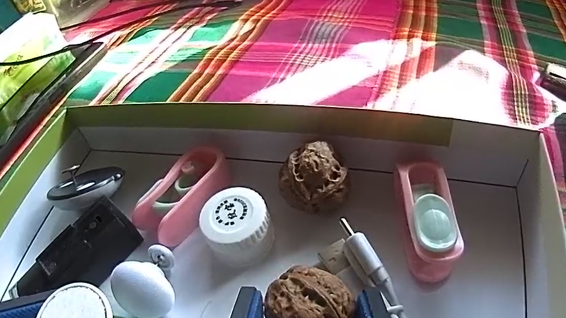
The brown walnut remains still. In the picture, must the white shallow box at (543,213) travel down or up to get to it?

down

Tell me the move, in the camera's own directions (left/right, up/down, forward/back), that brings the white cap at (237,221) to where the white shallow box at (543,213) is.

right: 11.1 cm; up: 0.3 cm; back: 2.1 cm

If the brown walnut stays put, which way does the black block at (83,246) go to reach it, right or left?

right

